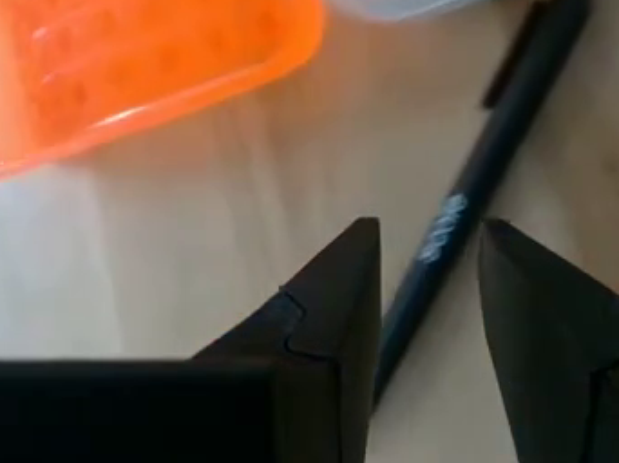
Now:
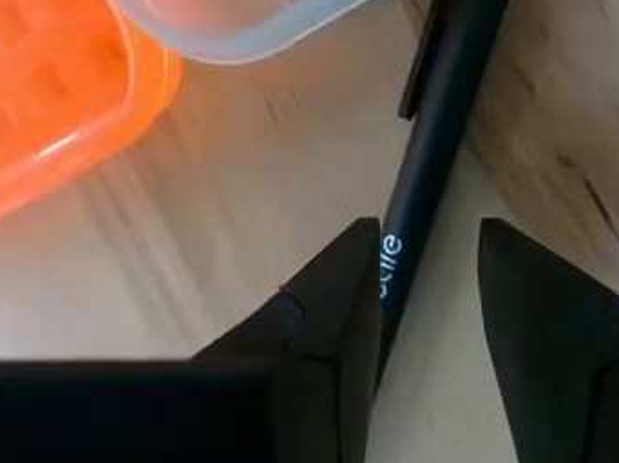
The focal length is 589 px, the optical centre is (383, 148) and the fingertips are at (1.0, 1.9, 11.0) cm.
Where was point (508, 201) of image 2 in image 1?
[557, 191]
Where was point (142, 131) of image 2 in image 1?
[280, 79]
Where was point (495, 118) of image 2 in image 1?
[557, 121]
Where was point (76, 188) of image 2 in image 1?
[213, 123]
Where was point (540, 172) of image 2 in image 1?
[587, 172]
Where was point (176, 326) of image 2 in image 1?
[264, 259]
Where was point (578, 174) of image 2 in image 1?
out of view
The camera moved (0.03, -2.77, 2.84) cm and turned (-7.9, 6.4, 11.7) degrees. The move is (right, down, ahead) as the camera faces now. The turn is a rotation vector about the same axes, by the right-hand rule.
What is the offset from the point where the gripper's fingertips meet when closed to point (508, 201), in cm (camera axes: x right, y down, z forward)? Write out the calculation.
In image 1: (557, 191)
Lens distortion: small
With the camera's turn undone = (557, 191) rotated by (7.9, -6.4, -11.7) degrees = (485, 81)
Shift in y = 81 − 201 = -120 px
Pixels from centre = 81 − 148 = -67 px
Depth = (focal length × move down − pixels from centre × move ahead) / shift = (589 × (-2.77) − (-67) × 2.84) / (-120) = (-1631.53 − (-190.28)) / (-120) = -1441.25 / (-120) = 12.0 cm
Right of the camera = (x − centre x) × depth / focal length = (508 − 383) × 12.0 / 589 = 2.5 cm
Down from the camera = (y − centre y) × depth / focal length = (201 − 148) × 12.0 / 589 = 1.1 cm
Offset = (right, down, depth) − fingertips = (2.5, 1.1, 12.0) − (1.0, 1.9, 11.0) = (1.5, -0.8, 1.0) cm
If I closed now, would that point be between the fingertips? maybe
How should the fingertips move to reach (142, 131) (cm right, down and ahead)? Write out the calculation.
In image 1: (280, 79)
Lens distortion: small
With the camera's turn undone = (280, 79) rotated by (7.9, -6.4, -11.7) degrees = (186, 23)
Shift in y = 23 − 131 = -108 px
Pixels from centre = 23 − 148 = -125 px
Depth = (focal length × move down − pixels from centre × move ahead) / shift = (589 × (-2.77) − (-125) × 2.84) / (-108) = (-1631.53 − (-355)) / (-108) = -1276.53 / (-108) = 11.8 cm
Right of the camera = (x − centre x) × depth / focal length = (142 − 383) × 11.8 / 589 = -4.8 cm
Down from the camera = (y − centre y) × depth / focal length = (131 − 148) × 11.8 / 589 = -0.3 cm
Offset = (right, down, depth) − fingertips = (-4.8, -0.3, 11.8) − (1.0, 1.9, 11.0) = (-5.8, -2.2, 0.8) cm
If I closed now, would that point be between the fingertips? no
